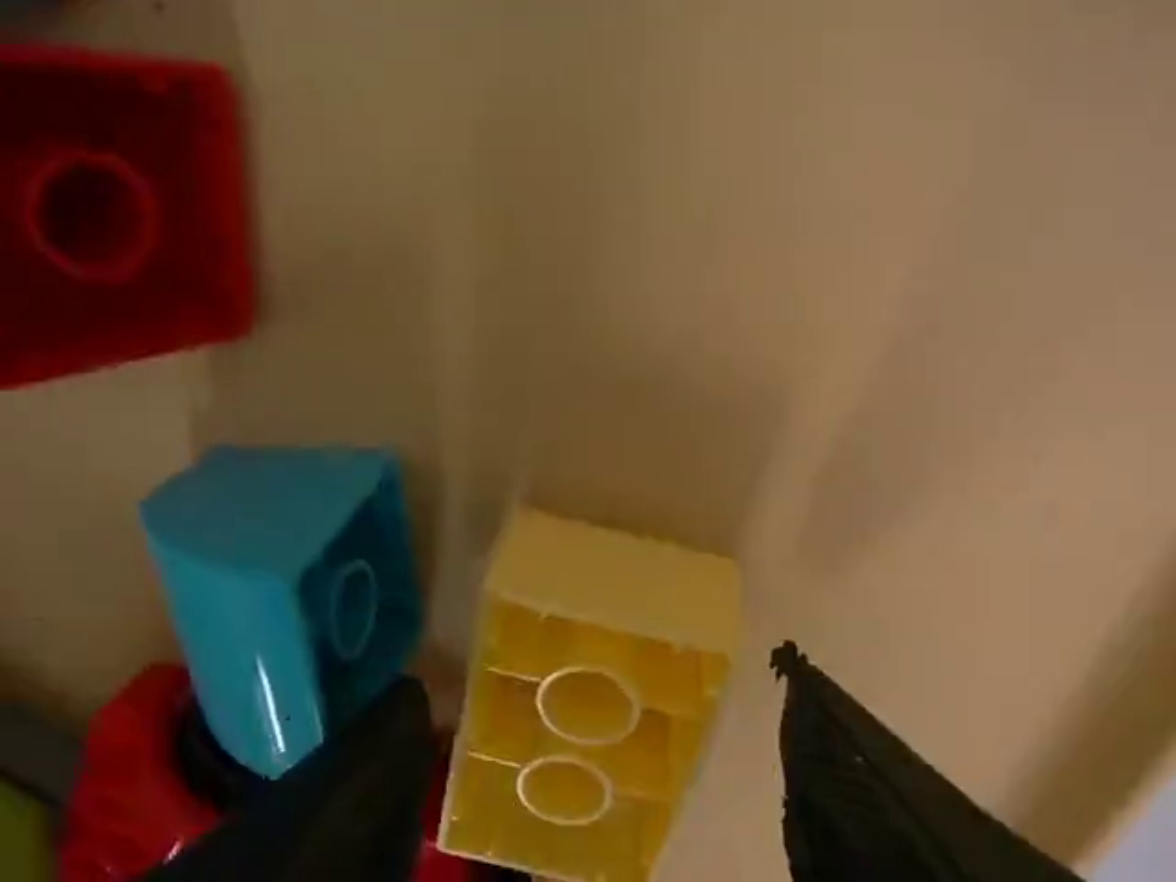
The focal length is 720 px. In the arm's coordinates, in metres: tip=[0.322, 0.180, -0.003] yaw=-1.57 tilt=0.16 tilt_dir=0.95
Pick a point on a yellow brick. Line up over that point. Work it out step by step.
Yellow brick: pixel (585, 708)
Where the gripper would land: (607, 708)
Offset right in the picture ≈ -0.003 m
Offset up in the picture ≈ 0.000 m
Picture right, in the arm's axes = (cos(yaw), sin(yaw)) = (cos(-1.57), sin(-1.57)) = (0.001, -1.000)
Picture up, in the arm's axes = (-sin(yaw), cos(yaw)) = (1.000, 0.001)
Move = offset right × picture right + offset up × picture up = -0.003 × (0.001, -1.000) + 0.000 × (1.000, 0.001) = (0.000, 0.003) m
New position = tip + move = (0.322, 0.180) + (0.000, 0.003) = (0.322, 0.183) m
Length of the move = √(0.000² + 0.003²) = 0.003 m
Lined up to begin with (within 0.02 m)? 0.003 < 0.02, so yes
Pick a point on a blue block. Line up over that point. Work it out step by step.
Blue block: pixel (276, 590)
Where the gripper would land: (607, 708)
Offset right in the picture ≈ -0.036 m
Offset up in the picture ≈ 0.022 m
Picture right, in the arm's axes = (cos(yaw), sin(yaw)) = (cos(-1.57), sin(-1.57)) = (0.001, -1.000)
Picture up, in the arm's axes = (-sin(yaw), cos(yaw)) = (1.000, 0.001)
Move = offset right × picture right + offset up × picture up = -0.036 × (0.001, -1.000) + 0.022 × (1.000, 0.001) = (0.022, 0.036) m
New position = tip + move = (0.322, 0.180) + (0.022, 0.036) = (0.344, 0.216) m
Length of the move = √(0.022² + 0.036²) = 0.042 m
Lined up to begin with (within 0.02 m)? 0.042 ≥ 0.02, so no
